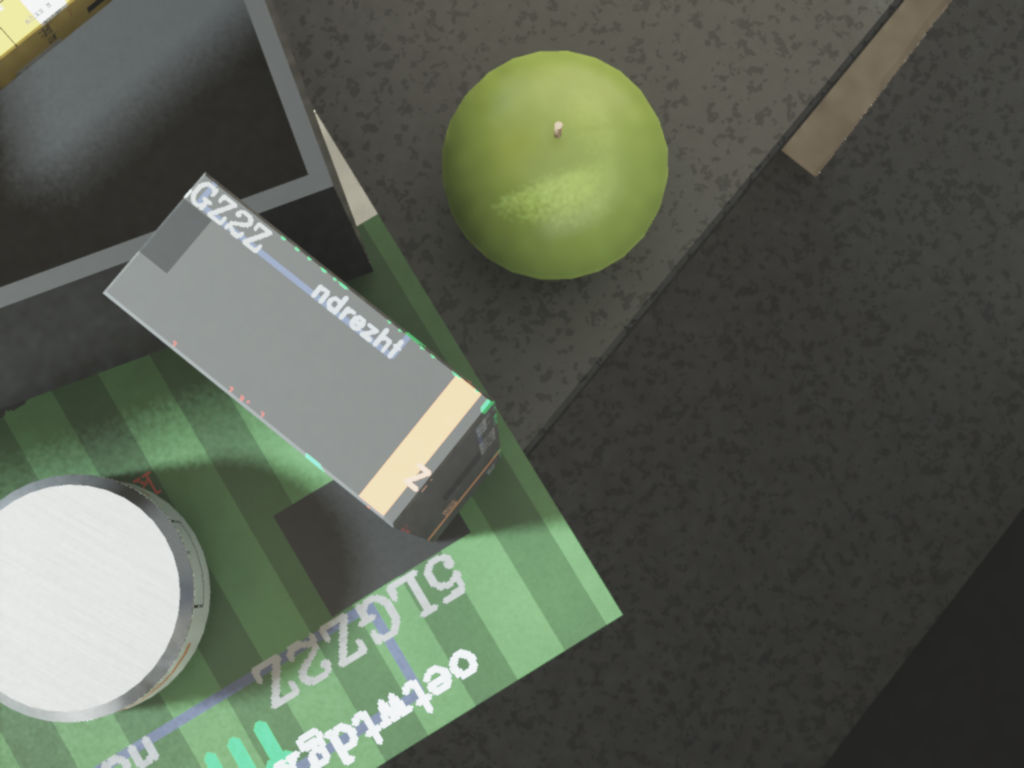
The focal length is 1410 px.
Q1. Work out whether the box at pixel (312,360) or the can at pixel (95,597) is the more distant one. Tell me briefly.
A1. Probably the can.

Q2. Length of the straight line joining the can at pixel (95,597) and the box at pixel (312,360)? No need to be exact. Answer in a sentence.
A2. The distance is about 7 in.

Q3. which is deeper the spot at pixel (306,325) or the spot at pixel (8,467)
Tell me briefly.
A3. the spot at pixel (8,467)

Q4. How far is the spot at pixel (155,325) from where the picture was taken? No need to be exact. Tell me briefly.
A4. Somewhere near 14 in.

